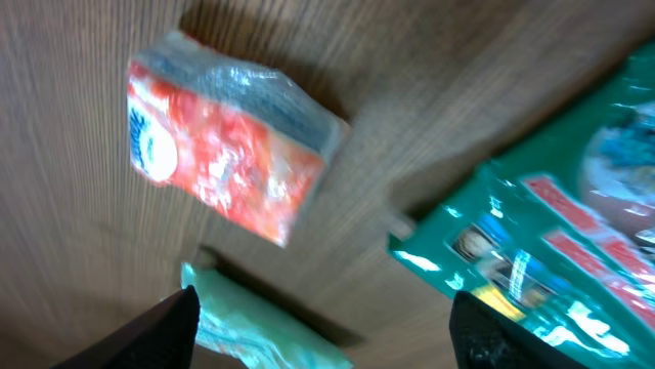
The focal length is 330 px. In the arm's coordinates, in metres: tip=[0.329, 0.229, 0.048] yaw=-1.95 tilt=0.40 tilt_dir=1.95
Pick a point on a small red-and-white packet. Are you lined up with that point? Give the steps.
Small red-and-white packet: at (226, 154)
Going straight down, the gripper lands at: (366, 179)
Error right in the picture ~ -0.045 m
Error up in the picture ~ 0.023 m
Picture right, in the arm's axes = (cos(yaw), sin(yaw)) = (cos(-1.95), sin(-1.95)) = (-0.370, -0.929)
Picture up, in the arm's axes = (-sin(yaw), cos(yaw)) = (0.929, -0.370)
Move = error right * picture right + error up * picture up = -0.045 * (-0.370, -0.929) + 0.023 * (0.929, -0.370) = (0.038, 0.033) m
New position = tip + move = (0.329, 0.229) + (0.038, 0.033) = (0.367, 0.262) m
Length of the move = sqrt(0.038**2 + 0.033**2) = 0.050 m
Lined up (within 0.02 m)? 0.050 >= 0.02, so no
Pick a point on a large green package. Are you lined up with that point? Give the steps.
Large green package: at (554, 226)
Going straight down, the gripper lands at: (366, 179)
Error right in the picture ~ 0.066 m
Error up in the picture ~ 0.006 m (measured parallel to the ground, though from here the point appears below the landing spot)
Picture right, in the arm's axes = (cos(yaw), sin(yaw)) = (cos(-1.95), sin(-1.95)) = (-0.370, -0.929)
Picture up, in the arm's axes = (-sin(yaw), cos(yaw)) = (0.929, -0.370)
Move = error right * picture right + error up * picture up = 0.066 * (-0.370, -0.929) + 0.006 * (0.929, -0.370) = (-0.019, -0.064) m
New position = tip + move = (0.329, 0.229) + (-0.019, -0.064) = (0.310, 0.165) m
Length of the move = sqrt((-0.019)**2 + (-0.064)**2) = 0.067 m
Lined up (within 0.02 m)? 0.067 >= 0.02, so no
